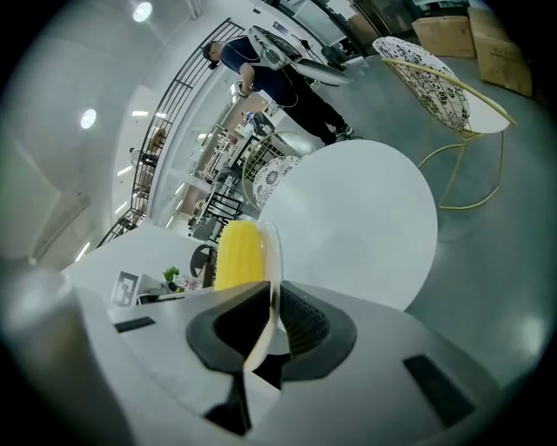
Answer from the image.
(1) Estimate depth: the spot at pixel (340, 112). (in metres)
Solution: 1.60 m
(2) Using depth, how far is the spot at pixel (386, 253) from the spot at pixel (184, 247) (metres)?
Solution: 3.92 m
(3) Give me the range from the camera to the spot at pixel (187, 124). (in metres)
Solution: 3.13 m
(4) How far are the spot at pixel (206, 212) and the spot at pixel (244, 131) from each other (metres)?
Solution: 3.26 m
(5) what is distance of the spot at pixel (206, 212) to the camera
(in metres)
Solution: 2.65 m
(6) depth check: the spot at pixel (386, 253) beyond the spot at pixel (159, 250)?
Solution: no
